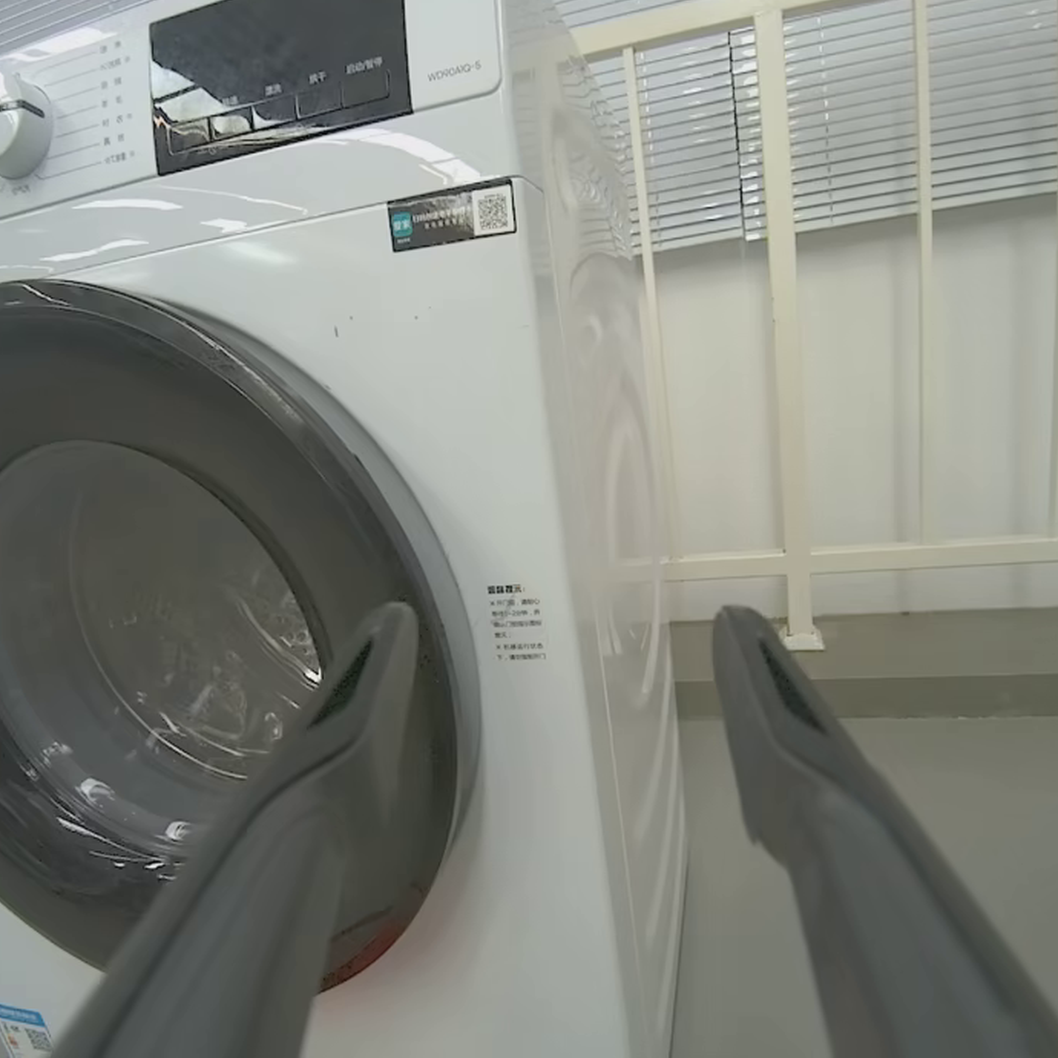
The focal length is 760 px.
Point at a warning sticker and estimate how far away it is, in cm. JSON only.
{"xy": [450, 216], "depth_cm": 36.9}
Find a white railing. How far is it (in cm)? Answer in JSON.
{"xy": [735, 5], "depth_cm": 107.2}
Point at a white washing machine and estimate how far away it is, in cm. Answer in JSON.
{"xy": [183, 289], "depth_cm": 41.5}
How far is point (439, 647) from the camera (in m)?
0.393
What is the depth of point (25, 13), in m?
1.396
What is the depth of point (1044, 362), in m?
1.176
